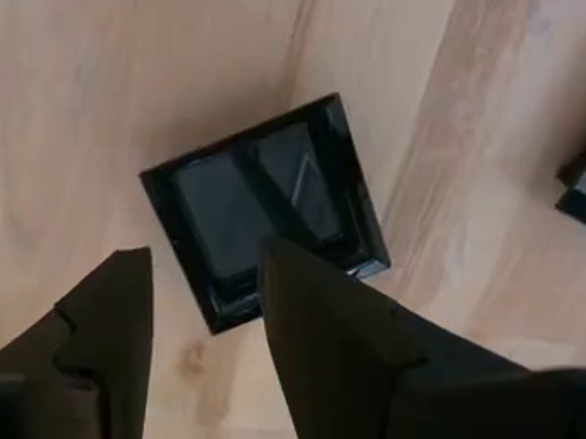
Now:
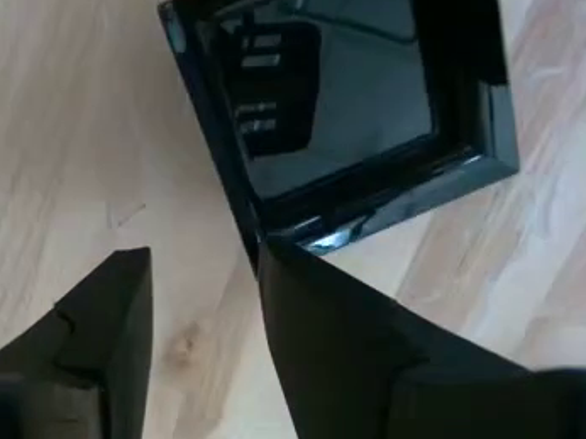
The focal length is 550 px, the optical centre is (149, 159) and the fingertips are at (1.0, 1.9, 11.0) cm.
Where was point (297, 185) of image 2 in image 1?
[241, 270]
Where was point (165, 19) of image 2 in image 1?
[144, 182]
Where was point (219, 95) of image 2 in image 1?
[186, 223]
